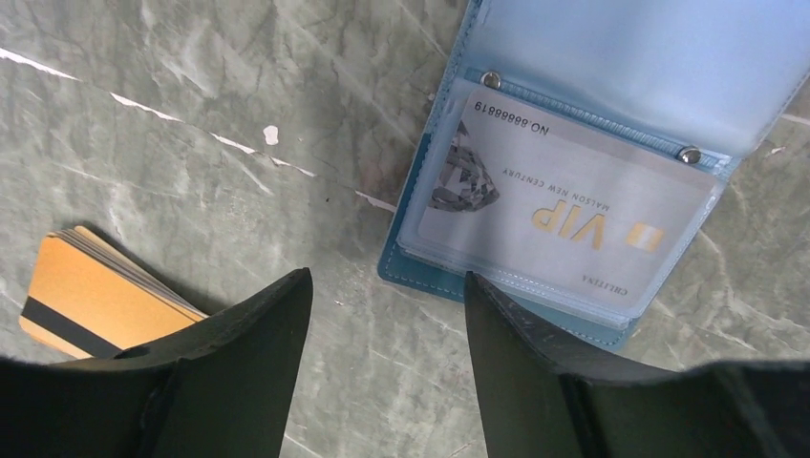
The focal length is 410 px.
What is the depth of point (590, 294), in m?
0.152
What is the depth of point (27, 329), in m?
0.183
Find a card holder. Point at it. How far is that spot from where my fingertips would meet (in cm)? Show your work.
Where the fingertips would meet: at (387, 280), depth ≈ 14.9 cm
Card holder: at (586, 135), depth ≈ 13.1 cm
Forward = object depth - fingertip depth = 13.1 - 14.9 = -1.8 cm
Right of the fingertips ≈ 6.4 cm
Down from the fingertips ≈ -4.8 cm
Straight-line distance = sqrt(forward^2 + right^2 + down^2) = sqrt((-1.8)^2 + 6.4^2 + (-4.8)^2) = 8.2 cm
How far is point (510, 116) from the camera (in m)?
0.130
